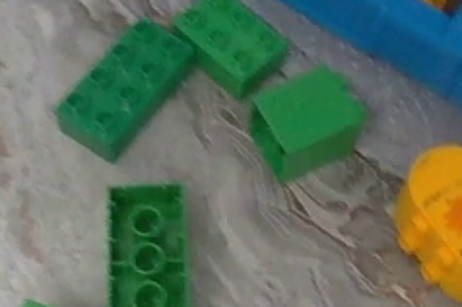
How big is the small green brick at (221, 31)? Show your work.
Actual span ≈ 5.0 cm
Edge pixels: (194, 4), (267, 77)
Apparent span = √((267 - 194)² + (77 - 4)²) = 103 px
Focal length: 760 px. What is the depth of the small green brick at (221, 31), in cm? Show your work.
Depth = focal length · actual span / apparent span = 760 · 5.0 / 103 = 36.9 cm
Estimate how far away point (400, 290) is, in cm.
32.1
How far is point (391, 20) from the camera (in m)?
0.325
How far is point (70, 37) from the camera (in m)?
0.375
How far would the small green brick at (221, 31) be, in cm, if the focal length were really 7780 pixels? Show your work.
Depth = focal length · actual span / apparent span = 7780 · 5.0 / 103 = 377.7 cm
